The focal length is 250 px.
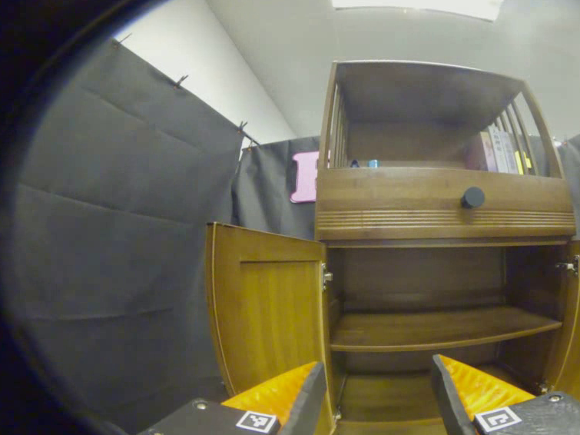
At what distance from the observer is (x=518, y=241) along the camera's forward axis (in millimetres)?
182

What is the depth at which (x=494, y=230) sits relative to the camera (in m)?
0.19

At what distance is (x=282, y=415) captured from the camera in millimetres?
72

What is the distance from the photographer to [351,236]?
0.24 meters

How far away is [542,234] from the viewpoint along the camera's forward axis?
169 mm
